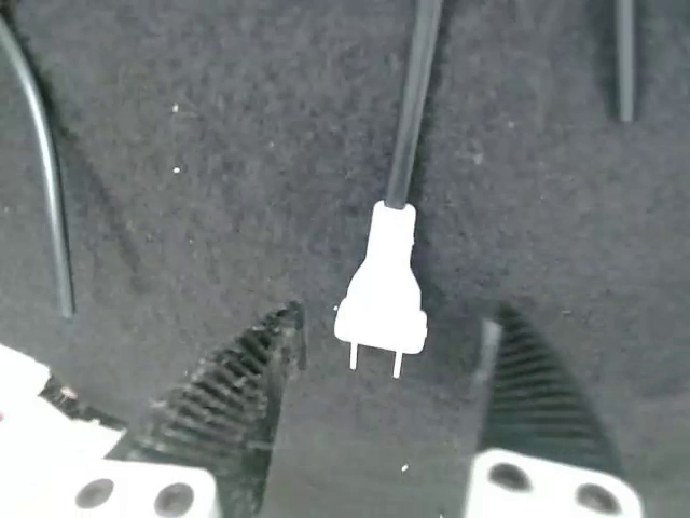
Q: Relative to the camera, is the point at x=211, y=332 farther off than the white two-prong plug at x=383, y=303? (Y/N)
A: Y
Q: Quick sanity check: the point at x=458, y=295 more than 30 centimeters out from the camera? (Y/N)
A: N
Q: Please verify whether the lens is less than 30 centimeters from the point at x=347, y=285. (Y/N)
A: Y
